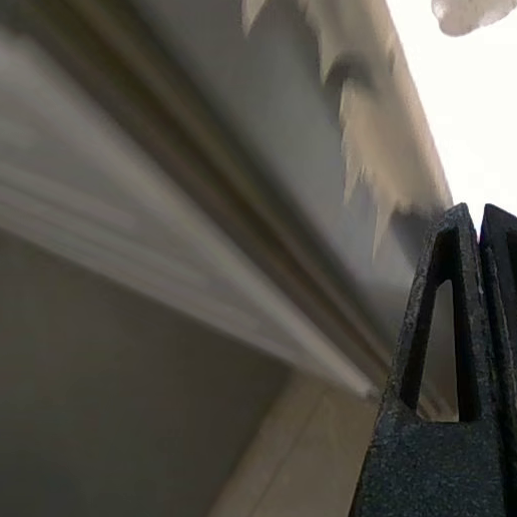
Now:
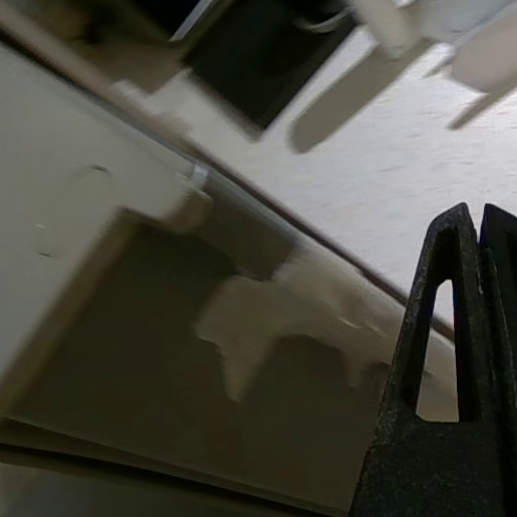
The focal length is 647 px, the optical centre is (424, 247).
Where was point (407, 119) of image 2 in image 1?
hidden
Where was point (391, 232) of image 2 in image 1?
hidden
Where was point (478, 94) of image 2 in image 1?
hidden
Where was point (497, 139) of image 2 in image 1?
hidden
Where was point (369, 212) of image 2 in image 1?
hidden
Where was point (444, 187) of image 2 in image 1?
hidden
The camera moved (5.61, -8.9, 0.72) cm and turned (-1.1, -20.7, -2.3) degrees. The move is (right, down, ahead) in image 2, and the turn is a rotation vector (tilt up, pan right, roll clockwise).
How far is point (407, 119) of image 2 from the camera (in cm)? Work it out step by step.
Match in image 1: hidden, so can't triangulate
Estimated depth: about 58.7 cm
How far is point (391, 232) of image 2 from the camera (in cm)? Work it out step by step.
Match in image 1: hidden, so can't triangulate
Estimated depth: about 52.7 cm
